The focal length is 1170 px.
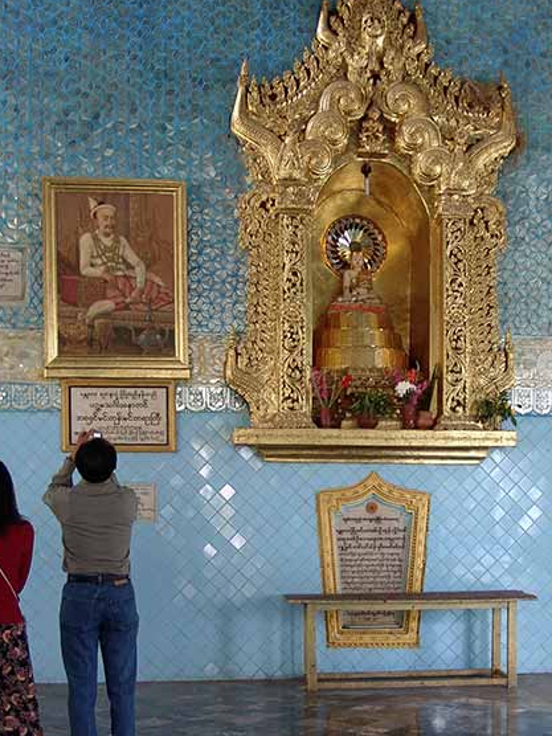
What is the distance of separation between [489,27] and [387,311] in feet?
7.67

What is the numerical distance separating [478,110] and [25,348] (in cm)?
382

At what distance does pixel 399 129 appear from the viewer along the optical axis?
8.87 meters

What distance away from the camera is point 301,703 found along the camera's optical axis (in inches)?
304

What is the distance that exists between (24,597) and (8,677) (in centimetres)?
349

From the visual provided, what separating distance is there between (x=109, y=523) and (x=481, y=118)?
483 cm

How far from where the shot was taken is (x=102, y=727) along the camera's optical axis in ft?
23.1

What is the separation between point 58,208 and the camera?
8611 mm

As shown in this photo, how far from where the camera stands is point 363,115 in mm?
8867

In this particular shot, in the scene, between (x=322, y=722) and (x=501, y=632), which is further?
(x=501, y=632)

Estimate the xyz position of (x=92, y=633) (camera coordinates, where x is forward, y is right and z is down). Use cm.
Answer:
(555, -87, 126)

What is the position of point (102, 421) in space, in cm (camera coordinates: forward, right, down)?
(859, -126, 39)

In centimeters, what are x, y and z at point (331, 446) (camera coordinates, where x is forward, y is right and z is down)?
(863, 41, 58)

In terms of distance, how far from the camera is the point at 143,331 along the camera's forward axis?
8.64m

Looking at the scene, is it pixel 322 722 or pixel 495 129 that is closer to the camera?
pixel 322 722

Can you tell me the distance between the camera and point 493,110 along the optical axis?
29.2ft

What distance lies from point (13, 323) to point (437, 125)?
3.48 meters

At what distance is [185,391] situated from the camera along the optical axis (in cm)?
871

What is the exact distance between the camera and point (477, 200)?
352 inches

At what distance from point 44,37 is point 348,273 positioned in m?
2.87
